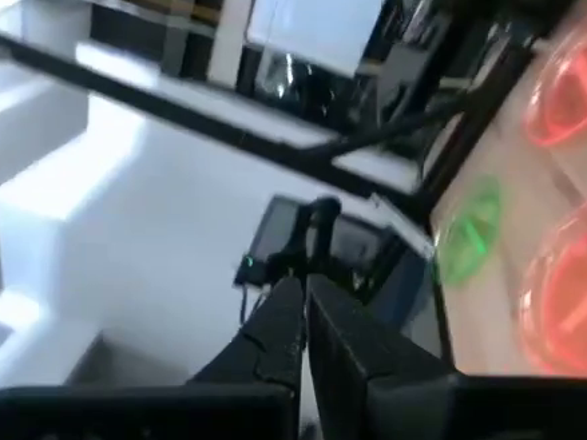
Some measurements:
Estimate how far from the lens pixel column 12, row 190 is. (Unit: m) 3.10 metres.
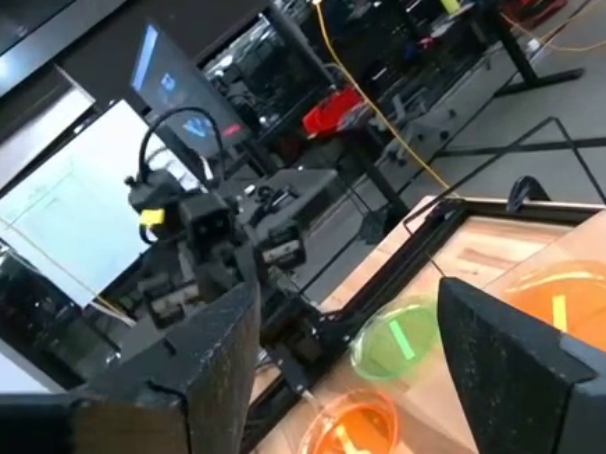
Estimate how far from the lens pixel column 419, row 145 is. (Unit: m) 4.15 metres.
